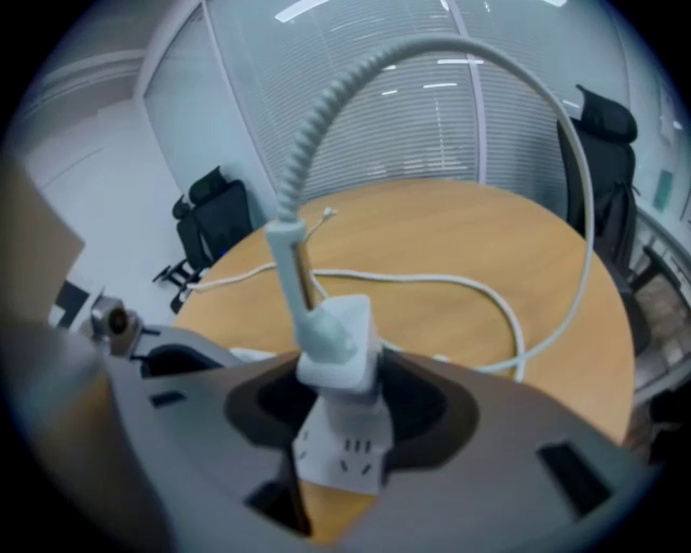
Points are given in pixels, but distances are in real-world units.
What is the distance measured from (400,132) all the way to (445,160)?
0.223m

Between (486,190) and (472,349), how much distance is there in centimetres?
52.4

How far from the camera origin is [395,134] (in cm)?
53.7

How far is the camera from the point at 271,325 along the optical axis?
0.196 meters

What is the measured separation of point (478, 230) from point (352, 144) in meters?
0.654

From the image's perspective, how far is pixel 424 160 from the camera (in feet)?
1.885

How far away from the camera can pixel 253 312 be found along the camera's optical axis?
0.225m

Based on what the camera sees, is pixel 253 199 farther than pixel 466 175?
Yes

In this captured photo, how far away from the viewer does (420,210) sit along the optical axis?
1.158ft

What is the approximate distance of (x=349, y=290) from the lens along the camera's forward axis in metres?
0.212

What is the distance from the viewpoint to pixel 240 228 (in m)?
0.930

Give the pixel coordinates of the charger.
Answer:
(340,340)

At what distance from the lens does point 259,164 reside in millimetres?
755

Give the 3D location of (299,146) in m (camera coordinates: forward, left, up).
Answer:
(0.065, 0.024, 0.061)

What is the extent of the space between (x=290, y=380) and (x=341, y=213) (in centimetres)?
45.6

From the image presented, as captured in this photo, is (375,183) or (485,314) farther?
(375,183)

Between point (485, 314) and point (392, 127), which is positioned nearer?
point (485, 314)

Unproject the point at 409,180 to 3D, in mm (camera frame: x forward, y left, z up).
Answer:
(608, -258, 386)
